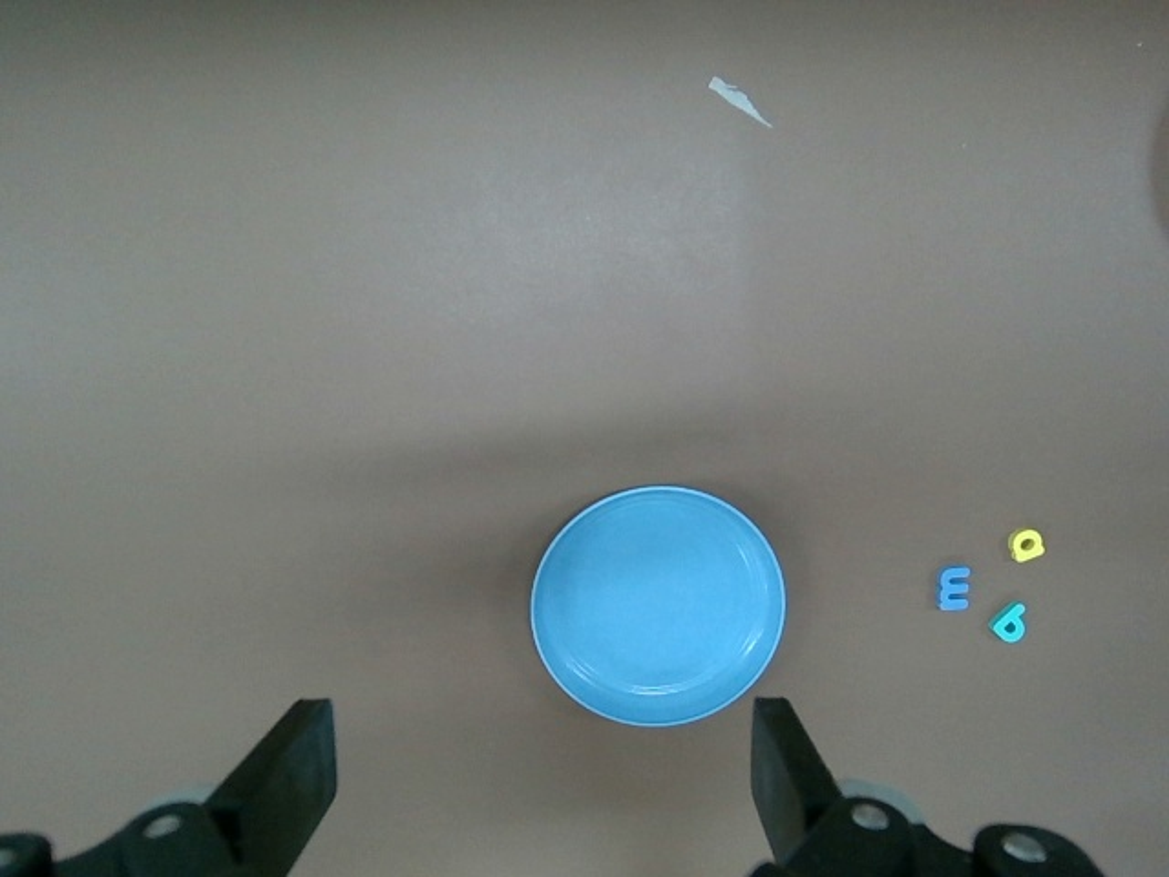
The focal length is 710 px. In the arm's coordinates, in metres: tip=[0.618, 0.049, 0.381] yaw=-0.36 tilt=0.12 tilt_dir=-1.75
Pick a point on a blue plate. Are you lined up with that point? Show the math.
Blue plate: pixel (660, 583)
Going straight down, the gripper lands at: (565, 426)
Offset right in the image ~ 0.072 m
Offset up in the image ~ -0.128 m
Image right, in the arm's axes = (cos(yaw), sin(yaw)) = (cos(-0.36), sin(-0.36)) = (0.936, -0.352)
Image up, in the arm's axes = (-sin(yaw), cos(yaw)) = (0.352, 0.936)
Move = offset right * image right + offset up * image up = 0.072 * (0.936, -0.352) + (-0.128) * (0.352, 0.936) = (0.022, -0.145) m
New position = tip + move = (0.618, 0.049) + (0.022, -0.145) = (0.640, -0.096) m
Distance to move = sqrt(0.022**2 + (-0.145)**2) = 0.147 m
Lined up (within 0.02 m)? 0.147 >= 0.02, so no
